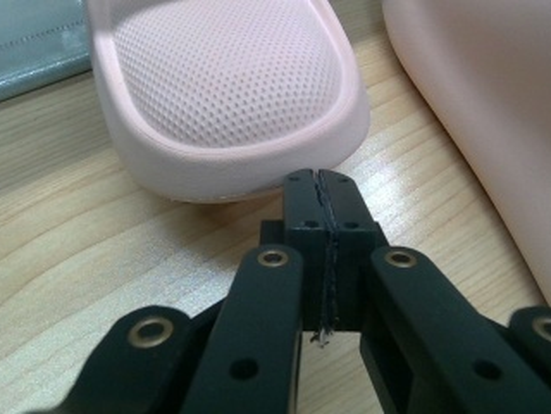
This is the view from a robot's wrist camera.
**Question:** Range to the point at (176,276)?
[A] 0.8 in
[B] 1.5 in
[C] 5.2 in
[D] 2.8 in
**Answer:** C

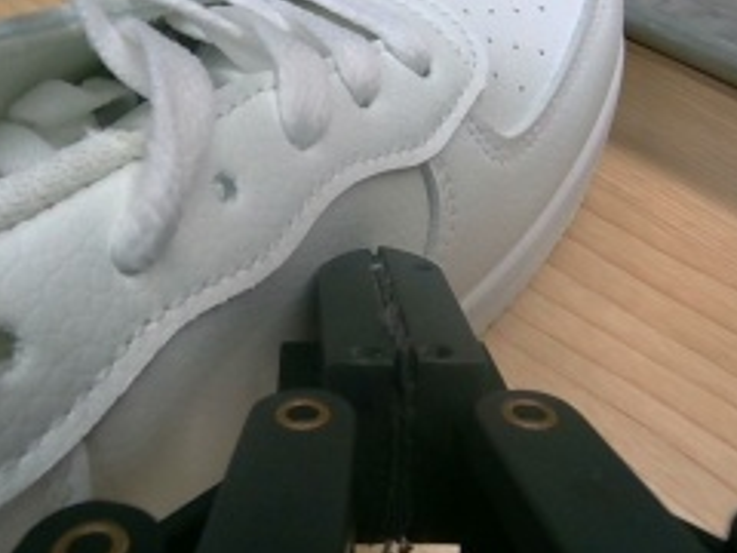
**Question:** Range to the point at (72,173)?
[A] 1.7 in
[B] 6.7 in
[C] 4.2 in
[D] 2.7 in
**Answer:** D

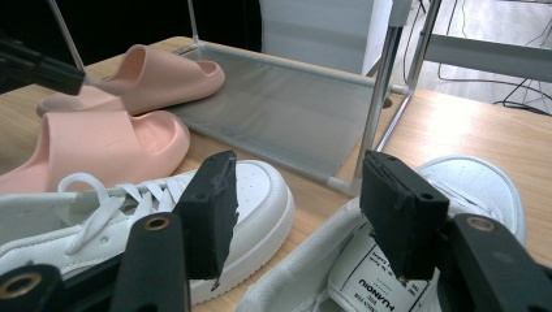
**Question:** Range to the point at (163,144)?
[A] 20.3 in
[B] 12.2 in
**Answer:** B

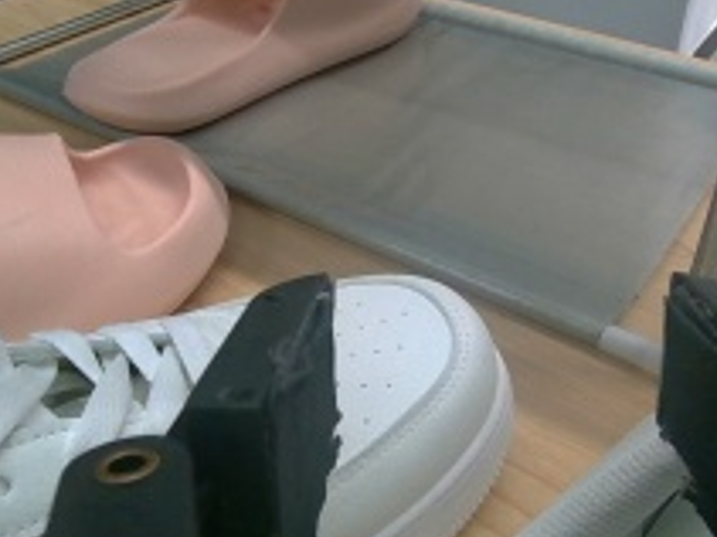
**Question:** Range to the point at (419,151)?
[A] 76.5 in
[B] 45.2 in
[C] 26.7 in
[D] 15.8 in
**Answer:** D

